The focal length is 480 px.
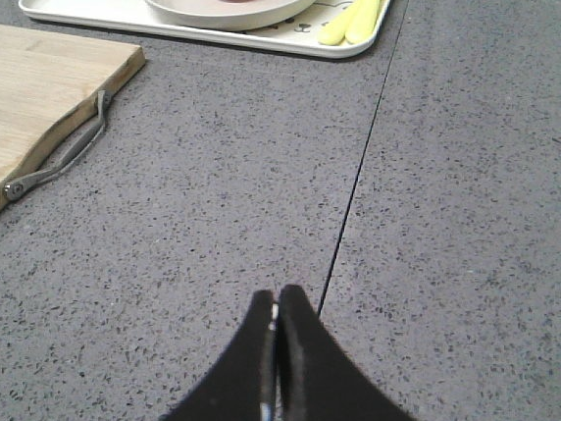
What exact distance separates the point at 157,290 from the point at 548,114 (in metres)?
0.300

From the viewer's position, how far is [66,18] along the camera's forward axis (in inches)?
18.83

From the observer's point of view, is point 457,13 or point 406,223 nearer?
point 406,223

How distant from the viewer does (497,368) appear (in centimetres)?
23.4

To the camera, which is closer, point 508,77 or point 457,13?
point 508,77

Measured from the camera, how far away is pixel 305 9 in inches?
18.72

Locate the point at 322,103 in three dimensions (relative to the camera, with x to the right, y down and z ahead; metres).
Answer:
(0.033, -0.084, 0.378)

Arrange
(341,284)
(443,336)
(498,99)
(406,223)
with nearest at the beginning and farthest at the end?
(443,336), (341,284), (406,223), (498,99)

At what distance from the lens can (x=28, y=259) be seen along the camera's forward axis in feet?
0.952

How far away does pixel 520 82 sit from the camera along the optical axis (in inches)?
15.07

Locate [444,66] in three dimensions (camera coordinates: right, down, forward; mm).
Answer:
(137, -121, 404)

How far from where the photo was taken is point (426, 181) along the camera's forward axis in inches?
12.46

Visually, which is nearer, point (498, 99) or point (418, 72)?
point (498, 99)

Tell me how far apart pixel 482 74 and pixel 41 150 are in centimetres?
34.4

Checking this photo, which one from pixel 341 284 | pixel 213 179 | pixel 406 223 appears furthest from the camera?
pixel 213 179

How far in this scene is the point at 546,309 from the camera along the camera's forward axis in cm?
25.2

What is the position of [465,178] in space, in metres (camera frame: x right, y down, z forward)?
(0.120, -0.021, 0.316)

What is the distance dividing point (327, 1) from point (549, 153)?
26.8 centimetres

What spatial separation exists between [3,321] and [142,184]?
0.114 meters

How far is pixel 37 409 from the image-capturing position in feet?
0.761

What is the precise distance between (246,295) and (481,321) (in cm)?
12.2

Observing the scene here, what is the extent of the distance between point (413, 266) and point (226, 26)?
28.1 centimetres

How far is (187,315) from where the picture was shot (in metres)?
0.260
